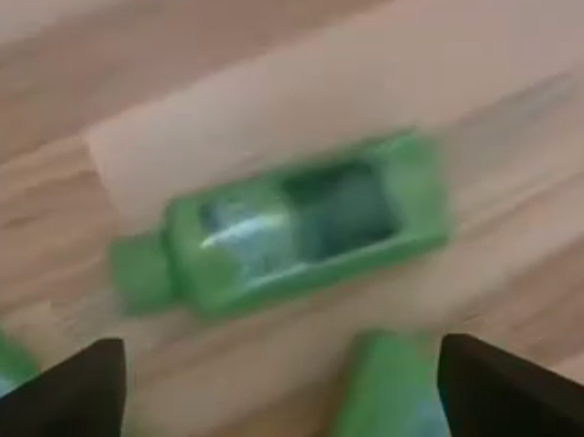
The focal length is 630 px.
Subtracting the depth of the surface at <514, 365> from that of the surface at <188, 155> gives 11.0 cm.
The surface at <303, 334> has a depth from the camera of 20.8 cm.
The depth of the surface at <338, 194> is 18.6 cm.
From the viewpoint of this photo, the surface at <186, 229> is 17.9 cm away.
Relative to the camera, the surface at <573, 20> sits at a depth of 22.7 cm.
